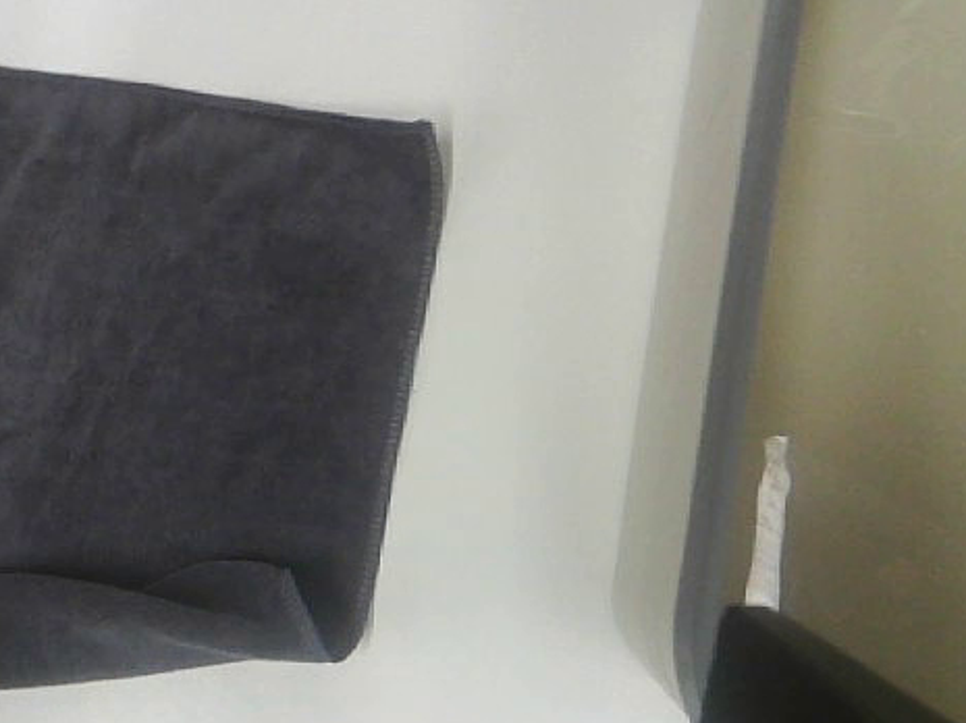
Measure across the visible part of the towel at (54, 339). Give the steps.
True size ≈ 28.2 cm
Edges: (3, 689), (92, 80)
Size in the image = √((92 - 3)² + (689 - 80)²) = 615 px
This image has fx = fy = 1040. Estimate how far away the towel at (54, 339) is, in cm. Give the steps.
Distance = focal length · true size / size in the image = 1040 · 28.2 / 615 = 47.7 cm
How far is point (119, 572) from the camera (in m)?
0.456
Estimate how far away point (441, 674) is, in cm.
43.7
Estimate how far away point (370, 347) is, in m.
0.461
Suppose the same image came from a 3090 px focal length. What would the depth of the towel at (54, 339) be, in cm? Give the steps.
Distance = focal length · true size / size in the image = 3090 · 28.2 / 615 = 141.7 cm
